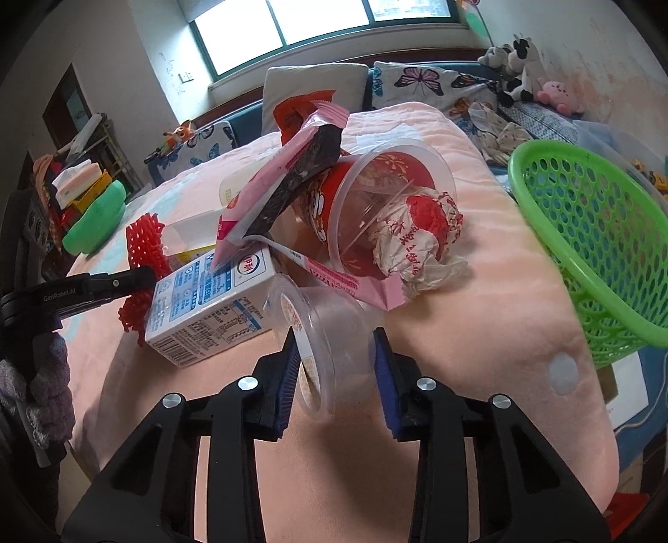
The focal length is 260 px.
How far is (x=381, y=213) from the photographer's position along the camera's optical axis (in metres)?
0.130

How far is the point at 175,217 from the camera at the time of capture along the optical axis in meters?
0.375

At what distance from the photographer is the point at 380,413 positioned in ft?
0.364

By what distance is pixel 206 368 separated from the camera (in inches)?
6.09

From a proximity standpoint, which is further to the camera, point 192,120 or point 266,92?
point 192,120

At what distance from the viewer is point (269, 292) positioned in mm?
142

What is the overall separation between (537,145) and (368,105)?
1.017 metres

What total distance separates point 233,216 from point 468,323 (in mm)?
145

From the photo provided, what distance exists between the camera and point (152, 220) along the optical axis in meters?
0.189

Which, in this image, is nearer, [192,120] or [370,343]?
[370,343]

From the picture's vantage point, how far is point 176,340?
139mm

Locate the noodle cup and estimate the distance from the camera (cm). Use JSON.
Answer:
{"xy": [376, 196], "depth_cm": 12.6}

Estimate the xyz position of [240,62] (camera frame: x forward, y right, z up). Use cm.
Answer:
(148.5, -78.7, 169.8)

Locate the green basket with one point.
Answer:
(585, 234)

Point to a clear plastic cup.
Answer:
[326, 334]

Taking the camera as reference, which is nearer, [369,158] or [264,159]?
[369,158]

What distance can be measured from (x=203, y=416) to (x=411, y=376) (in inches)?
2.76

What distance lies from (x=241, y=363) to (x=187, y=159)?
146.2 centimetres

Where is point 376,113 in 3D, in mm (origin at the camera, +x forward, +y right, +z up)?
(455, 82, 320)

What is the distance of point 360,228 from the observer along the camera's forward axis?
0.430ft
